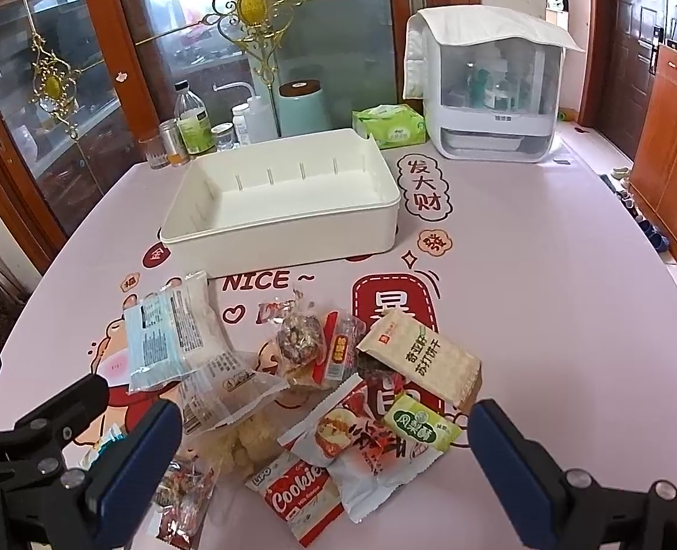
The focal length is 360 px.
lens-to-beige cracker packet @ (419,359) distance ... 34 centimeters
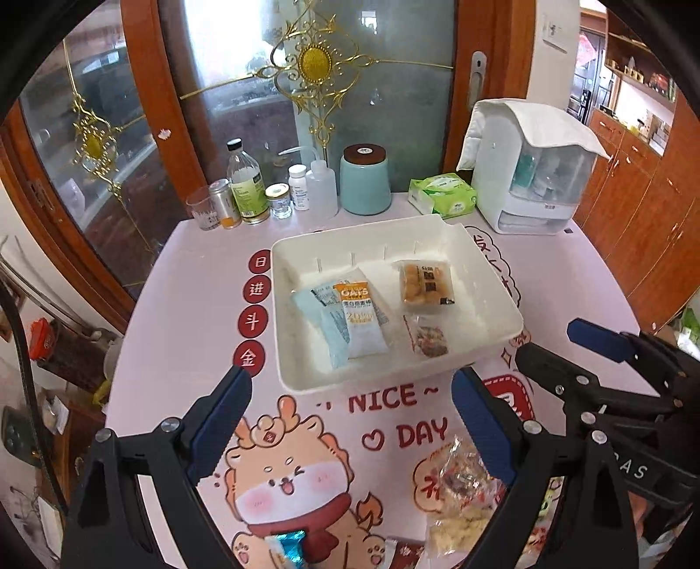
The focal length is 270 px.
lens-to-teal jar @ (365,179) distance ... 50 centimeters
